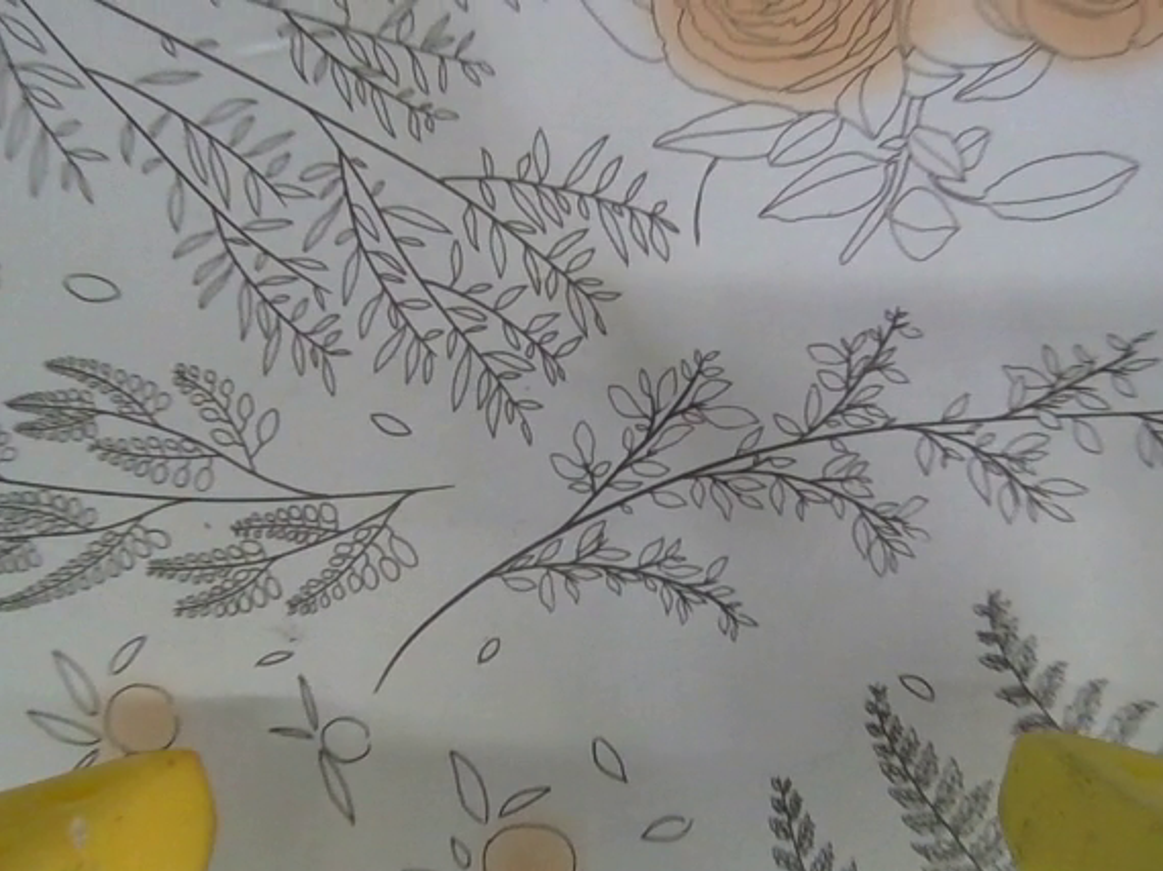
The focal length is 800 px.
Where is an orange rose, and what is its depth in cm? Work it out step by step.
Position in the image: (790, 52)
Edges: (666, 55), (890, 55)
Span in the image = 890 - 666 = 224 px
Real span ≈ 3.1 cm
Distance from the camera = focal length · real span / span in the image = 800 · 3.1 / 224 = 11.1 cm
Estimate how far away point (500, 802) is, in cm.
10.9
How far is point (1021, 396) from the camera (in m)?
0.11
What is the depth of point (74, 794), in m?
0.08
